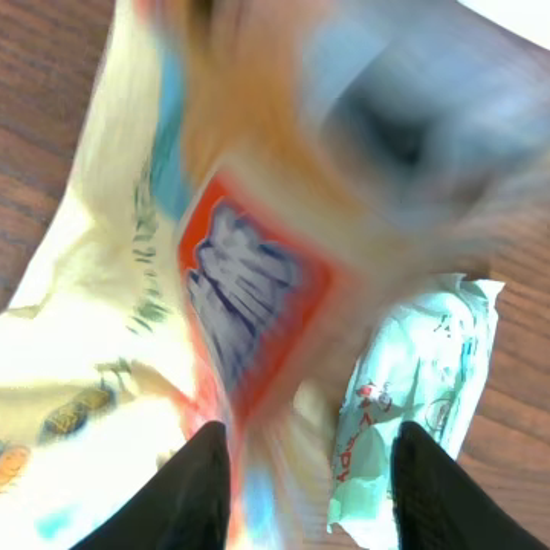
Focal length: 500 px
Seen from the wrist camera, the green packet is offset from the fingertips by 4.4 centimetres right.
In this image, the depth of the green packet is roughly 18.4 centimetres.
